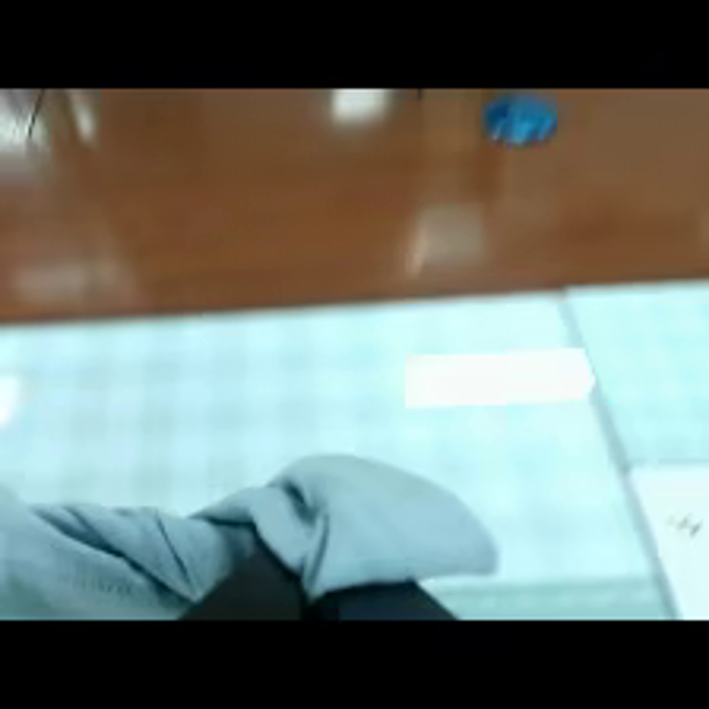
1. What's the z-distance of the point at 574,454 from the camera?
0.507 metres
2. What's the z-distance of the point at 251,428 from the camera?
0.537 metres
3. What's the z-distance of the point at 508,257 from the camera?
0.644 metres
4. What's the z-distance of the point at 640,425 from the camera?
0.519 metres
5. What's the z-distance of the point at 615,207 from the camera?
0.675 metres
